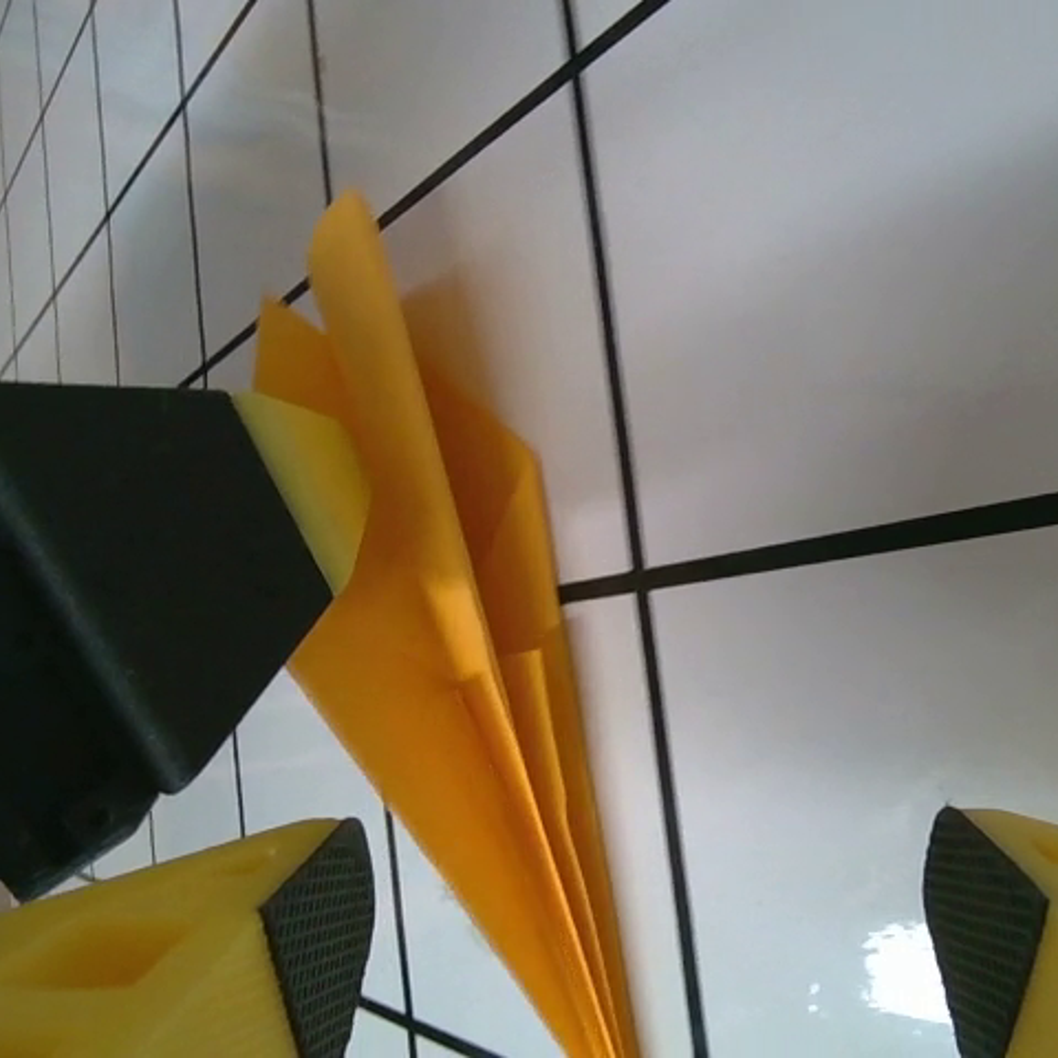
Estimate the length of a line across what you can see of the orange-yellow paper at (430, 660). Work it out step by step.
Actual size ≈ 15.0 cm
Edge pixels: (350, 194), (476, 922)
Size in pixels = √((476 - 350)² + (922 - 194)²) = 739 px
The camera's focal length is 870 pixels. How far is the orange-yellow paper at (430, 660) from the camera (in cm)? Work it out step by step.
Depth = focal length × actual size / size in pixels = 870 × 15.0 / 739 = 17.7 cm
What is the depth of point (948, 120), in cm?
11.6
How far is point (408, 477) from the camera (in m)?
0.178
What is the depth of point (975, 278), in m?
0.114
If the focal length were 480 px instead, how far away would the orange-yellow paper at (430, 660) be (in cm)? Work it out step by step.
Depth = focal length × actual size / size in pixels = 480 × 15.0 / 739 = 9.7 cm
